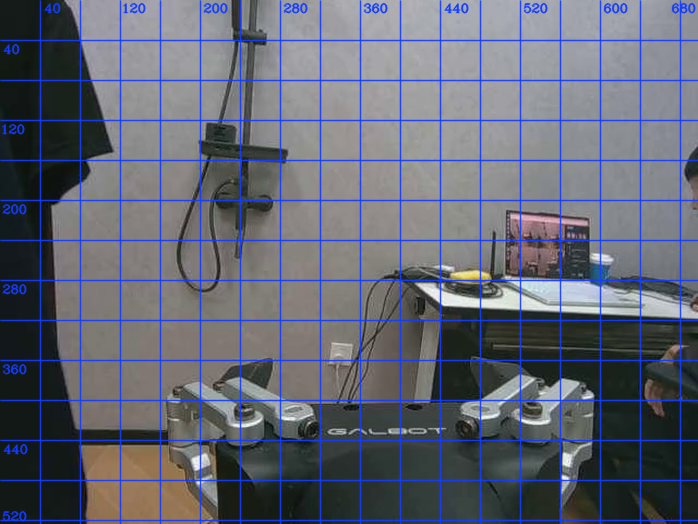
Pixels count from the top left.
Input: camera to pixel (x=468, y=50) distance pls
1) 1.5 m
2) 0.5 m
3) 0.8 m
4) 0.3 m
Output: 1) 1.5 m
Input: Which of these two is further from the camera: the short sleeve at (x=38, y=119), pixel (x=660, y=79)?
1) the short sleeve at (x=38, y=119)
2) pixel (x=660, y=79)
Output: 2) pixel (x=660, y=79)
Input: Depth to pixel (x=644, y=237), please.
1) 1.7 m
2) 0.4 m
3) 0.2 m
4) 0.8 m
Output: 1) 1.7 m
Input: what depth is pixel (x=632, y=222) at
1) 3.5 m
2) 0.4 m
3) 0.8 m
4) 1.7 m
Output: 4) 1.7 m
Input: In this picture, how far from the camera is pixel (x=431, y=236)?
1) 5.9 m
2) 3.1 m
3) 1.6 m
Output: 3) 1.6 m
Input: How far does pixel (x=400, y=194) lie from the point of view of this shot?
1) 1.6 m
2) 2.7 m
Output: 1) 1.6 m
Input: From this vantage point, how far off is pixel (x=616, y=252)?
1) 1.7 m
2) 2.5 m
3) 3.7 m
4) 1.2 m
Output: 1) 1.7 m
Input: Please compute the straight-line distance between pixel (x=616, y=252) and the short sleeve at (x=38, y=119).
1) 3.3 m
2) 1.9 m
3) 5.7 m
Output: 2) 1.9 m
